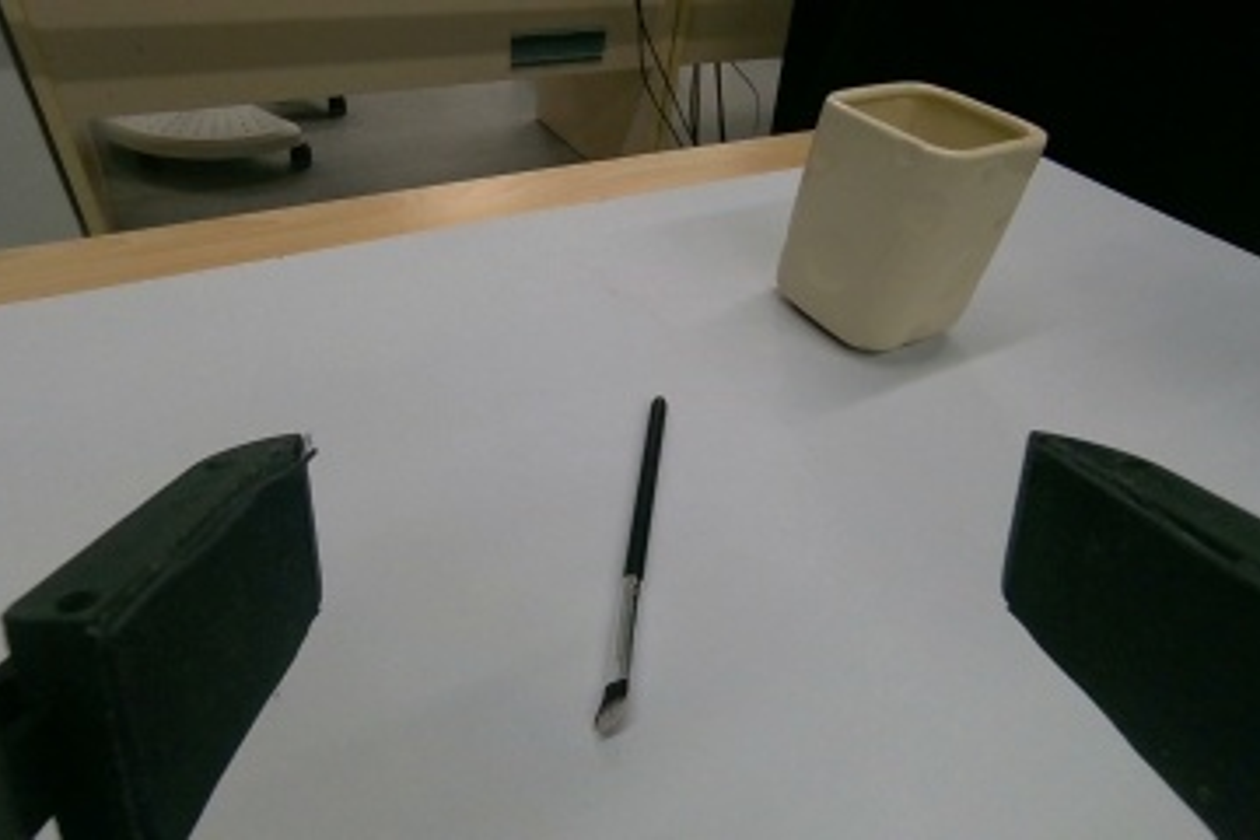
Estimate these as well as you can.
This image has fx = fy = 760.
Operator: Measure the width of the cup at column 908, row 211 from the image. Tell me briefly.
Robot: That'd be about 9.7 centimetres.
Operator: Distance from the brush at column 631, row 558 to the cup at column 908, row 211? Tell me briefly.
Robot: That's roughly 19.6 centimetres.
